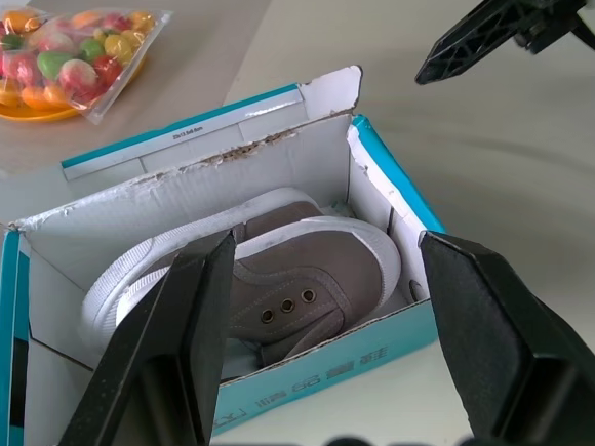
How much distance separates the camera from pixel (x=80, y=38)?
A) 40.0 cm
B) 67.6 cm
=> A) 40.0 cm
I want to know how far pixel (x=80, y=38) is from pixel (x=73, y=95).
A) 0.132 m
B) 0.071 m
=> B) 0.071 m
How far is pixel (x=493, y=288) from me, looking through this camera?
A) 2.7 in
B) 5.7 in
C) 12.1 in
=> A) 2.7 in
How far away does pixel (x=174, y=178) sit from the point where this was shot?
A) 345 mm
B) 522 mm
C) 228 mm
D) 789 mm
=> C) 228 mm
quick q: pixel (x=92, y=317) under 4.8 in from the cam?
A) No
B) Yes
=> A) No
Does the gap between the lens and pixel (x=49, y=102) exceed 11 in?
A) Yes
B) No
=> A) Yes
